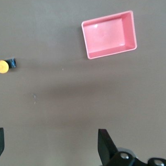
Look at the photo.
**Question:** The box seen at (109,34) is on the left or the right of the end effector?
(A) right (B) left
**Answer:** (A)

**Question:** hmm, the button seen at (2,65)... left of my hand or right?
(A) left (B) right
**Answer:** (A)

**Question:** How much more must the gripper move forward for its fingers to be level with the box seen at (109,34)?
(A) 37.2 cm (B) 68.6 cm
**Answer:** (A)

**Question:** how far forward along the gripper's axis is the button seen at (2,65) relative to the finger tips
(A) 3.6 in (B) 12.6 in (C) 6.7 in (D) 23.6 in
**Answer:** (B)

